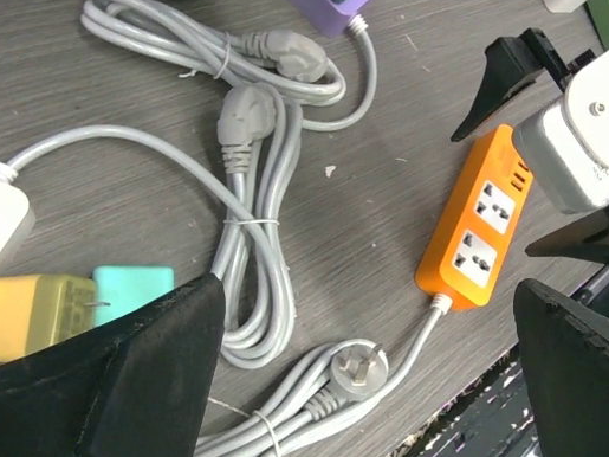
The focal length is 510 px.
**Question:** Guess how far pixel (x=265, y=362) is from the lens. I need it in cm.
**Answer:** 30.6

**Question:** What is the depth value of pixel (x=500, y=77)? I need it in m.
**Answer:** 0.228

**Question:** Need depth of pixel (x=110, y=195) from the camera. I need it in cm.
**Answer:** 31.7

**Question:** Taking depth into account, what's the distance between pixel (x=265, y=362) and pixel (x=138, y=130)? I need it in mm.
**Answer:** 153

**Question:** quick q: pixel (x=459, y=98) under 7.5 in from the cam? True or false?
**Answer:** false

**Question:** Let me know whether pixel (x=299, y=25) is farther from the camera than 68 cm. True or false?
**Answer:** false

